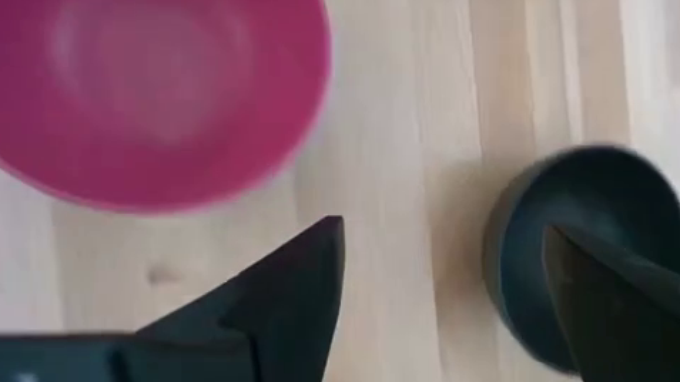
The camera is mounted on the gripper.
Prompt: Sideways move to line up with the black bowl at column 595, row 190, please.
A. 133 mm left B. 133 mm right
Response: B. 133 mm right

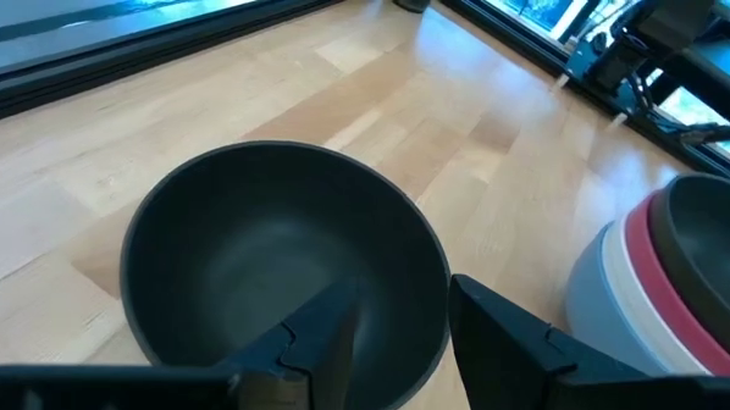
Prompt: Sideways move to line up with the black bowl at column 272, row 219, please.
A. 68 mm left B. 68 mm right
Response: A. 68 mm left

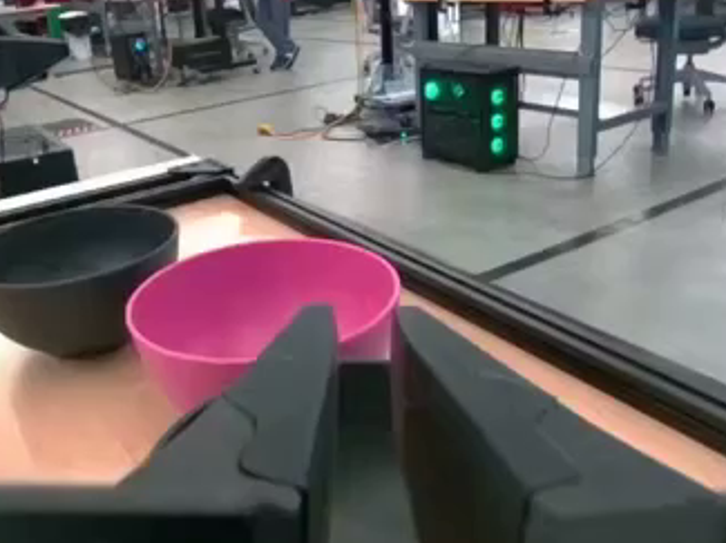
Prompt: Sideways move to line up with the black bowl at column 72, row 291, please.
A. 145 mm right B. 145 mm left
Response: B. 145 mm left

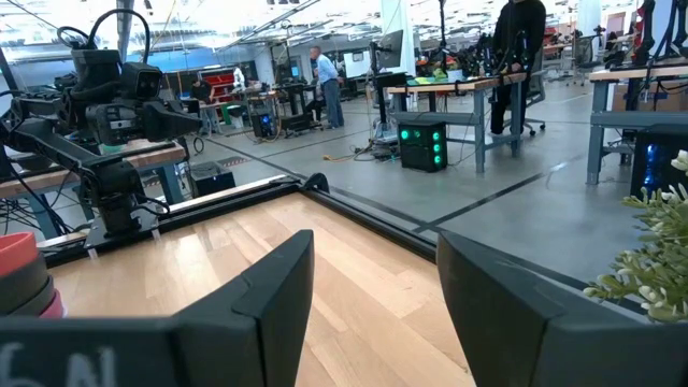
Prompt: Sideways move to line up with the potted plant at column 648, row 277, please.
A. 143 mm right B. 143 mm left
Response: A. 143 mm right

